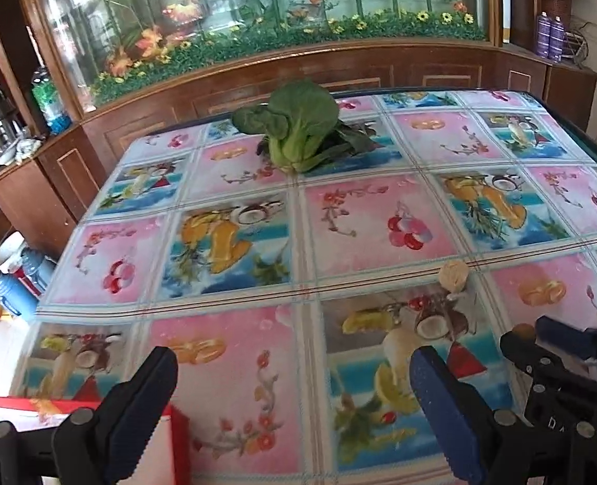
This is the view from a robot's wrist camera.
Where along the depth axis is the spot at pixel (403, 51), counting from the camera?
Roughly 39.8 inches from the viewpoint.

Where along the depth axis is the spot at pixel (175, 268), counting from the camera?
Roughly 11.4 inches from the viewpoint.

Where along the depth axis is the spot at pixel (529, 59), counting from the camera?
Roughly 36.1 inches from the viewpoint.

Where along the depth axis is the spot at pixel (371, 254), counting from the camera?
Roughly 10.5 inches from the viewpoint.

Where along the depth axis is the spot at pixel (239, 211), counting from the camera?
Roughly 13.2 inches from the viewpoint.

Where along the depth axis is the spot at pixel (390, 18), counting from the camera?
Roughly 39.1 inches from the viewpoint.

